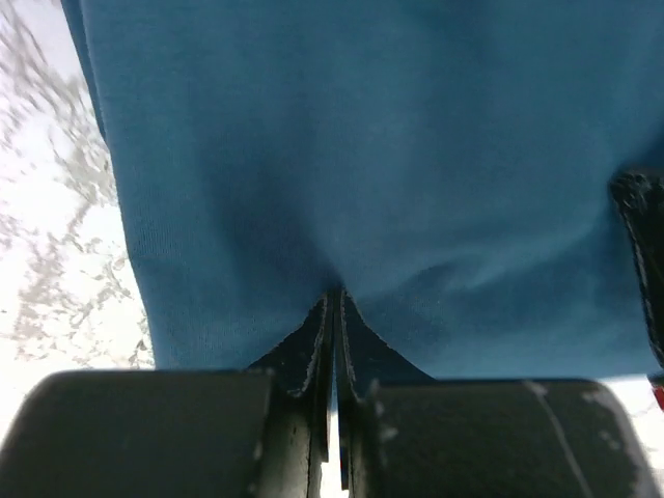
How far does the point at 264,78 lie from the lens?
5.33 inches

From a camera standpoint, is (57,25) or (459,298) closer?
(57,25)

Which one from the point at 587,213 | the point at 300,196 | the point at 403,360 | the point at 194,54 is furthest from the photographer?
the point at 587,213

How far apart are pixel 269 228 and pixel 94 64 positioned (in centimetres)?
7.5

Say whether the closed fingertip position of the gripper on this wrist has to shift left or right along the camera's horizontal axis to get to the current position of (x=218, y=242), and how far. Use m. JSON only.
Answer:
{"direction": "left", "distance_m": 0.041}

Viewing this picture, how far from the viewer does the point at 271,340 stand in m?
0.16

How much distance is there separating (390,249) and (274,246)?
0.04 metres

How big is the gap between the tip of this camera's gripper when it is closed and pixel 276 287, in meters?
0.02

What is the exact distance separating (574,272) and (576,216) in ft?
0.08

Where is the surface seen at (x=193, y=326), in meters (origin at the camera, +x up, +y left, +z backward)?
(-0.029, 0.055, -0.154)

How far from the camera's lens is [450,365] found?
7.03 inches

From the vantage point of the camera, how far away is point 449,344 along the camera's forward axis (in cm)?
17.6

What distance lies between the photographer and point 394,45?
0.448ft

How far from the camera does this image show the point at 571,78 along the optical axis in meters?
0.15

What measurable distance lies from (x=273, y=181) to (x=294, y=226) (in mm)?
18

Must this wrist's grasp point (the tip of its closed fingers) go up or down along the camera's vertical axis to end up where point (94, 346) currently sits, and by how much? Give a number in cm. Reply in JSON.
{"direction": "down", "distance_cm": 2.1}

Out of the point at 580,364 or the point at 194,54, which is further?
the point at 580,364

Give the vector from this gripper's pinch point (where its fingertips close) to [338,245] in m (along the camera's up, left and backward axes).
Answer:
(0.021, -0.002, -0.007)

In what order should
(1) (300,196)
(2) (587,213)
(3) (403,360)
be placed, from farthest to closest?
(2) (587,213)
(1) (300,196)
(3) (403,360)

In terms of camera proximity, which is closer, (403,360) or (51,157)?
(403,360)

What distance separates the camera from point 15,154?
138mm

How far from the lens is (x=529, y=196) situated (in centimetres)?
16.4

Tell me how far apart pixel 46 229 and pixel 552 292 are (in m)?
0.21

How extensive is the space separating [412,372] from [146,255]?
10.6cm

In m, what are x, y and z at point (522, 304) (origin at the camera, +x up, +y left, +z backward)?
(-0.024, -0.081, -0.178)

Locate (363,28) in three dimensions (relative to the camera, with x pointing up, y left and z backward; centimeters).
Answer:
(7.3, -0.8, -13.3)

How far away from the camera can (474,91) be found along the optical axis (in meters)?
0.15
